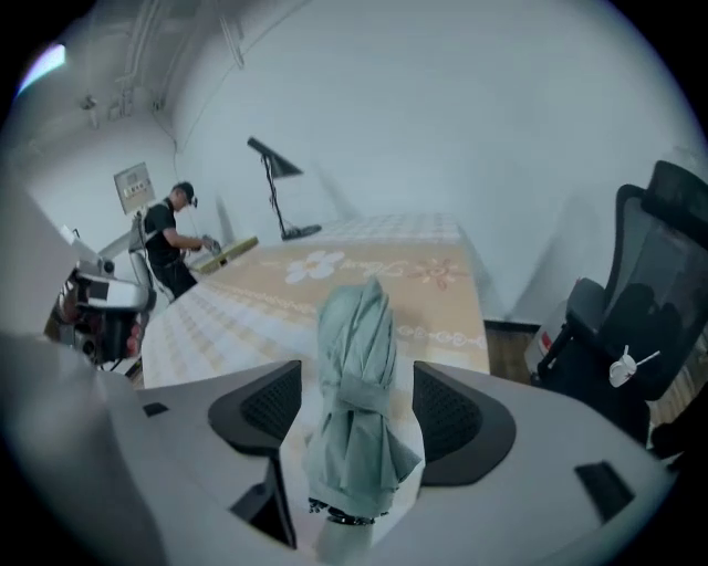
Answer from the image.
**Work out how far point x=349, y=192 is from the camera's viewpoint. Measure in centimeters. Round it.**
About 79 cm.

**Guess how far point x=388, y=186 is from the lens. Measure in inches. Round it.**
Around 27 in.

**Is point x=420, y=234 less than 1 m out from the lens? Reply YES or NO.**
YES

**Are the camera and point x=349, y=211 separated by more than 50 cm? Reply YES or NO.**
YES

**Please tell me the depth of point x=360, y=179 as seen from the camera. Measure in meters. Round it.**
Somewhere near 0.72 m.

